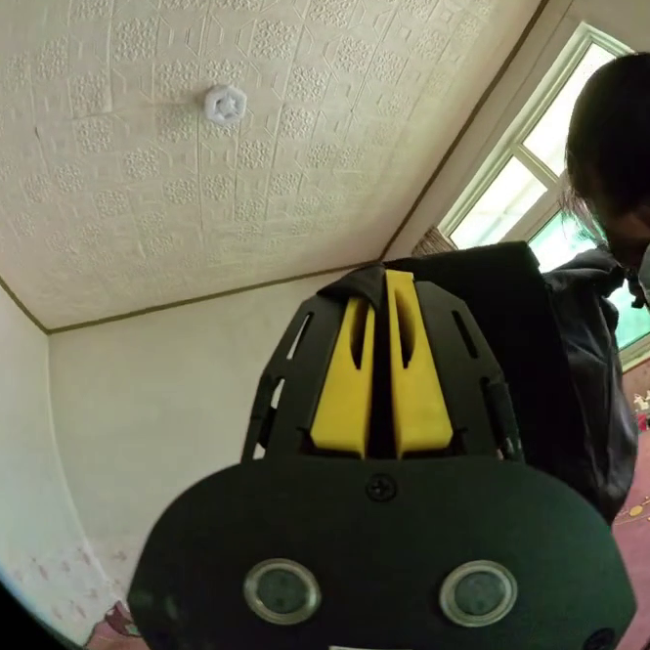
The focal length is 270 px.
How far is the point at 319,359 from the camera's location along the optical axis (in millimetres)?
87

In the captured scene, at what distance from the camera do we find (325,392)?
79 mm

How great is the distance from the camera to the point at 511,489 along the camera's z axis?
44 millimetres

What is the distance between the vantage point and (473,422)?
0.063m

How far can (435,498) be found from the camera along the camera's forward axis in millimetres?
48

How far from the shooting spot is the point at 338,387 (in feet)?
0.262

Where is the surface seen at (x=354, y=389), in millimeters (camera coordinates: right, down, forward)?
(8, 19, 79)

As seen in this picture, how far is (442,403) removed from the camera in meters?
0.070

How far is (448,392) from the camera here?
0.234 feet

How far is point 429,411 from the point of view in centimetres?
6.9

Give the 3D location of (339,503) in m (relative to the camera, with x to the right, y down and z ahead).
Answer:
(0.001, 0.037, 0.051)

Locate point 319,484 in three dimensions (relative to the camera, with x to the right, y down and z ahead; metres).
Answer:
(-0.003, 0.034, 0.055)
